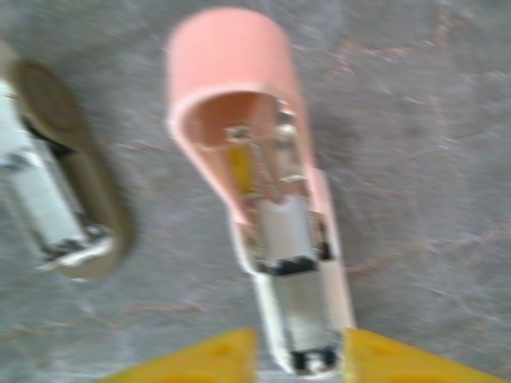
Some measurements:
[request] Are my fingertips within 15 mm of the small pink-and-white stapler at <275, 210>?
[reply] No
